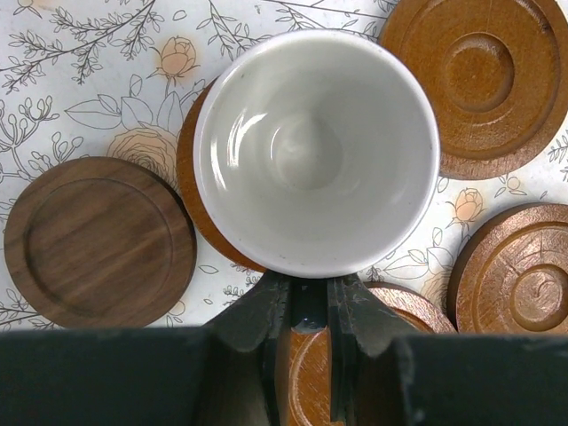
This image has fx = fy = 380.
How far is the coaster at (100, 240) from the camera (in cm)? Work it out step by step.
True span ≈ 8.9 cm
Edge pixels: (4, 242), (194, 242)
Apparent span = 194 - 4 = 190 px
Distance from the camera = focal length · true span / apparent span = 380 · 8.9 / 190 = 17.8 cm
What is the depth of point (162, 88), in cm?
18.8
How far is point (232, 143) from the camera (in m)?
0.112
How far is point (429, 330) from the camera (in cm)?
20.9
